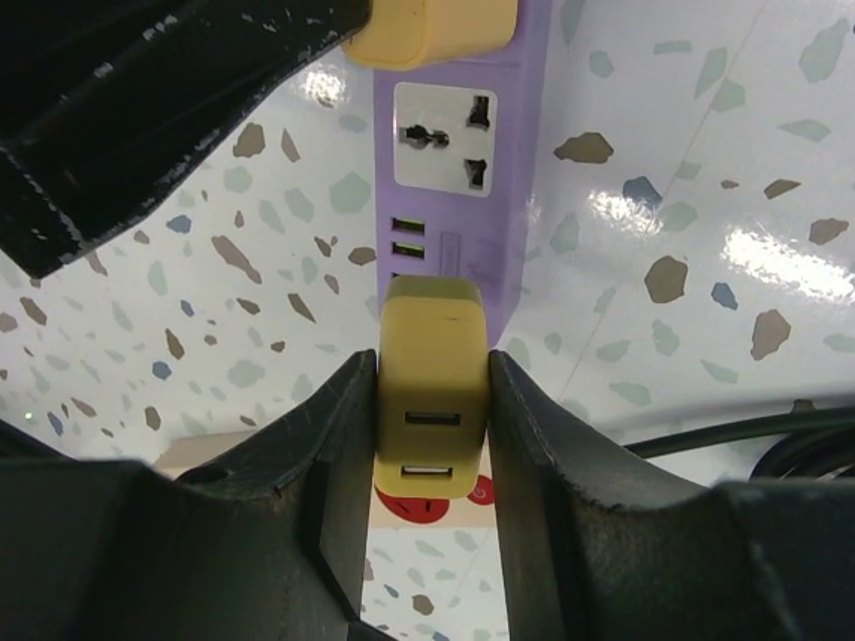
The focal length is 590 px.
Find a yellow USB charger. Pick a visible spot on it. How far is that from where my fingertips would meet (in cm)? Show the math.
Where the fingertips would meet: at (432, 362), depth ≈ 14.9 cm
Yellow USB charger: at (434, 348), depth ≈ 13.6 cm
Forward = object depth - fingertip depth = 13.6 - 14.9 = -1.3 cm
Right of the fingertips ≈ 0.1 cm
Down from the fingertips ≈ -0.5 cm
Total distance = sqrt(forward^2 + right^2 + down^2) = sqrt((-1.3)^2 + 0.1^2 + (-0.5)^2) = 1.4 cm
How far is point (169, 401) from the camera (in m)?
0.354
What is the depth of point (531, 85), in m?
0.180
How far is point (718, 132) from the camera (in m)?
0.187
